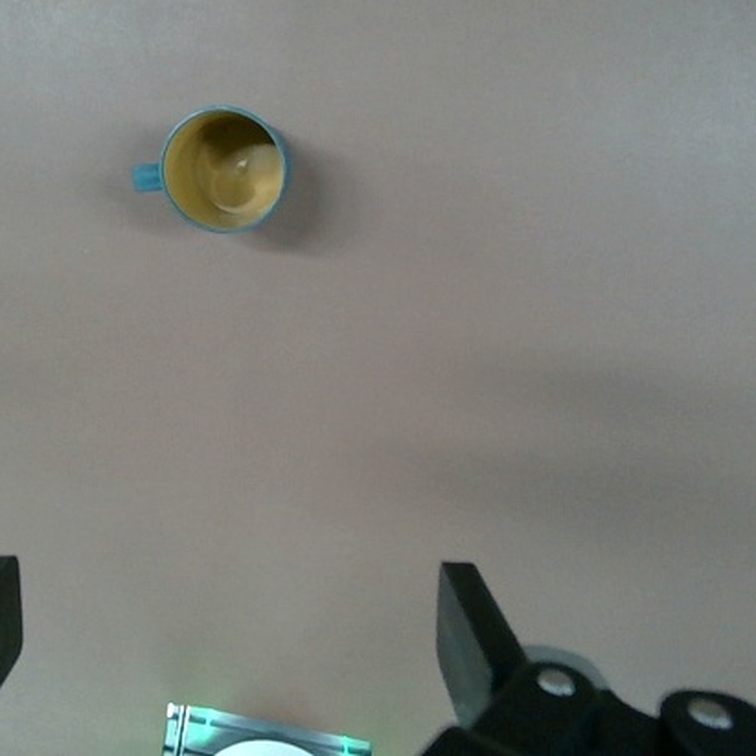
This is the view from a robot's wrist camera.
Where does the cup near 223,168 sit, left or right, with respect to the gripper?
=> Left.
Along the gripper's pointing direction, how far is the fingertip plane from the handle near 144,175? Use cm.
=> Around 40 cm.
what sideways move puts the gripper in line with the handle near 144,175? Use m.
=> Left by 0.09 m.
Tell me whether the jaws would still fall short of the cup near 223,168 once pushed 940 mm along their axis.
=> No.
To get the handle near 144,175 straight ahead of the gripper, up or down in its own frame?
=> Up.
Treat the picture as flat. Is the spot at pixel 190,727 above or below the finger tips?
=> Below.
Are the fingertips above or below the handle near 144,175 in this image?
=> Below.
